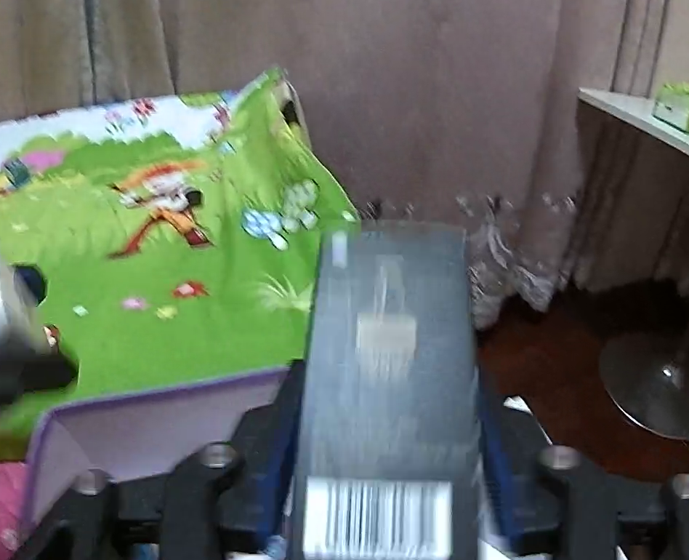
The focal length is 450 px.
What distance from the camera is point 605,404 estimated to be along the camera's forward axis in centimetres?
101.2

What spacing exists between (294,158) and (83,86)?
0.54 meters

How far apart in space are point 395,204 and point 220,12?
1.648 feet

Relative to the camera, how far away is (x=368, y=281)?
0.11 meters

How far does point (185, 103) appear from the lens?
2.402 ft

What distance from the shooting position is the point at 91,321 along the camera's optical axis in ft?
1.15

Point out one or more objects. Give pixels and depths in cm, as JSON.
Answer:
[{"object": "black barcoded box", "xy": [389, 405], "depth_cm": 9.8}, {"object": "bin", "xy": [152, 420], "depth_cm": 29.7}]

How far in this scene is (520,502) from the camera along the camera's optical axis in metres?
0.07

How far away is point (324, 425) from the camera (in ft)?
0.32

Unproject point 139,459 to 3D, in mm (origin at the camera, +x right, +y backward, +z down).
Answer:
(-170, -319, 146)

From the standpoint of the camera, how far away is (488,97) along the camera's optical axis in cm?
75.8

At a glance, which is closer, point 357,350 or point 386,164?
point 357,350

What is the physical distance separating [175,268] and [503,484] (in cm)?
39.1

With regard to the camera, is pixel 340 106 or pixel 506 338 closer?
pixel 340 106

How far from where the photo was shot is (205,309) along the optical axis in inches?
14.55

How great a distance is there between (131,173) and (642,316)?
1.49m

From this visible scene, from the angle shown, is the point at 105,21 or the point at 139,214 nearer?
the point at 139,214

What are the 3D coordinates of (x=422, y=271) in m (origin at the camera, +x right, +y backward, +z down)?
(0.020, -0.114, -0.002)
